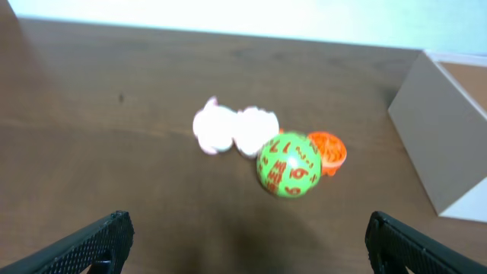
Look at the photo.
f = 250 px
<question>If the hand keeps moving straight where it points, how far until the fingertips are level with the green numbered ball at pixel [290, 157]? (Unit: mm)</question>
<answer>124 mm ahead.</answer>
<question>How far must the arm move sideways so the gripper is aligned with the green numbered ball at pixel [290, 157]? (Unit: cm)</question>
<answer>4.2 cm to the right to line up with the green numbered ball at pixel [290, 157].</answer>
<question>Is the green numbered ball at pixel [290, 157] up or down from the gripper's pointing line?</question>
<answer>In the gripper's own frame, pointing straight at the green numbered ball at pixel [290, 157] requires the gripper to move down.</answer>
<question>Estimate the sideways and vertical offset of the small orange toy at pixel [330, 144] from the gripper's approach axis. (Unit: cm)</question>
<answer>The in-plane displacement from the gripper axis to the small orange toy at pixel [330, 144] amounts to 10.0 cm to the right and 6.3 cm down.</answer>
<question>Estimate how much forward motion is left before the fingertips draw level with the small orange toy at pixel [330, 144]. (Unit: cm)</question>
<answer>Looks like 18.5 cm.</answer>
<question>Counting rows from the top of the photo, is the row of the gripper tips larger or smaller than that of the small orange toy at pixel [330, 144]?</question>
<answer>The row number is larger for the gripper tips.</answer>
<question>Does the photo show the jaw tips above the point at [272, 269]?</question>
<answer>Yes.</answer>
